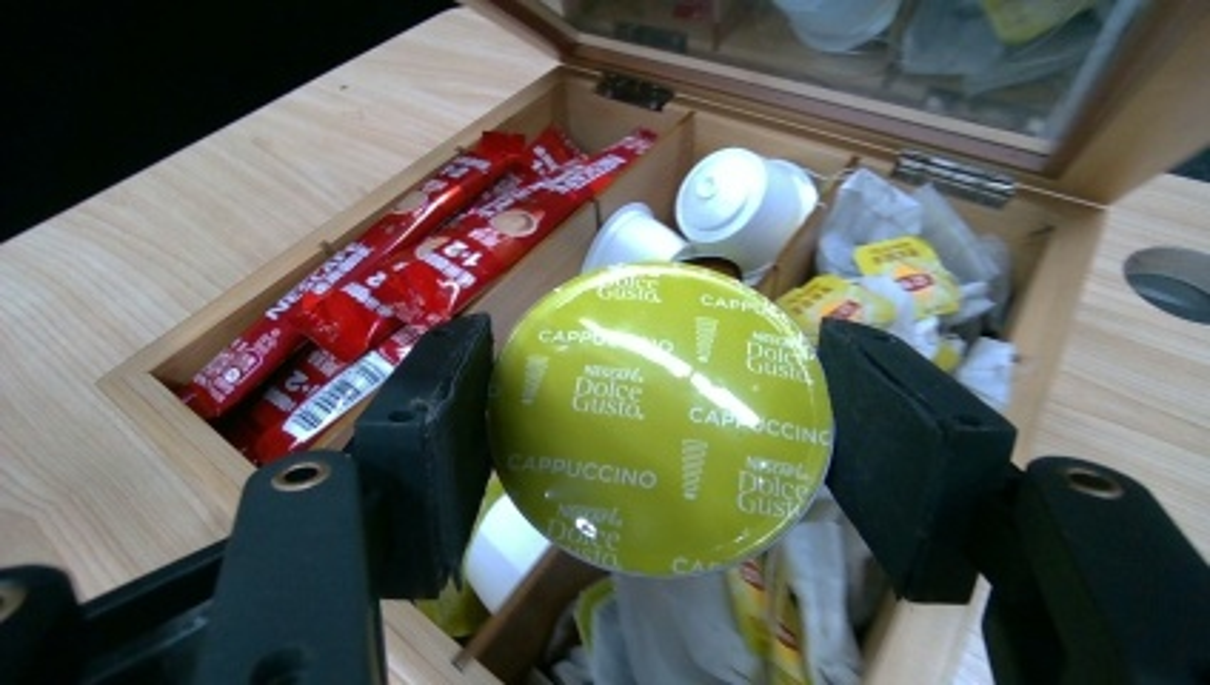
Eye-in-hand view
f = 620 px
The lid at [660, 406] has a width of 4.6 centimeters.
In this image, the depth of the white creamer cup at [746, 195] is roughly 21.5 centimeters.
